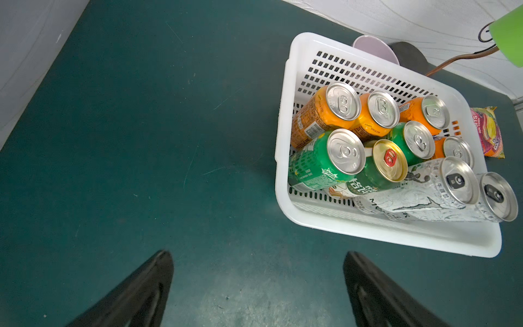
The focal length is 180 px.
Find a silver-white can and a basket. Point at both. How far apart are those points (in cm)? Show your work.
Silver-white can: at (440, 184), depth ~ 20.6 cm
Basket: at (324, 61), depth ~ 30.5 cm
Difference across the image ~ 20.1 cm
Depth difference = 30.5 - 20.6 = 9.9 cm
Distance = sqrt(difference across the image**2 + depth difference**2) = sqrt(20.1**2 + 9.9**2) = 22.4 cm
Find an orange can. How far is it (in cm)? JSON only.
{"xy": [427, 110], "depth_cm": 27.6}
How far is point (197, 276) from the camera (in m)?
0.25
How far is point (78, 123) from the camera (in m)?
0.26
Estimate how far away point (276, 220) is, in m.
0.29
